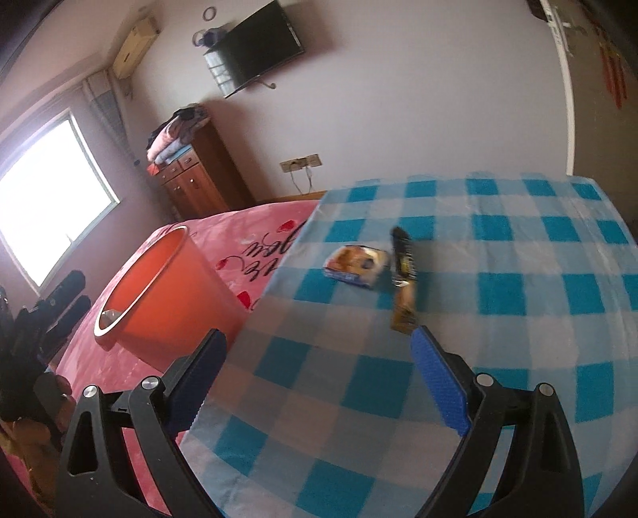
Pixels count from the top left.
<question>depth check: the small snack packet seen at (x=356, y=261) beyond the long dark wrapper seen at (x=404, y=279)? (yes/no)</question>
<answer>Yes.</answer>
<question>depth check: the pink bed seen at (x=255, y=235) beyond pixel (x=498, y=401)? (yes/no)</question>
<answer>Yes.</answer>
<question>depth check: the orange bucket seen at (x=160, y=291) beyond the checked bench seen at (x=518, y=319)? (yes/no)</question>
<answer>Yes.</answer>
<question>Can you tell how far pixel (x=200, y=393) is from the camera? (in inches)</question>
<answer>3.2 inches.</answer>
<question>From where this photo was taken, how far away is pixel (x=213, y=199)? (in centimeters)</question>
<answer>193.9 centimeters.</answer>
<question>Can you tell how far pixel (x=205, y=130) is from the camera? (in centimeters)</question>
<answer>164.2 centimeters.</answer>
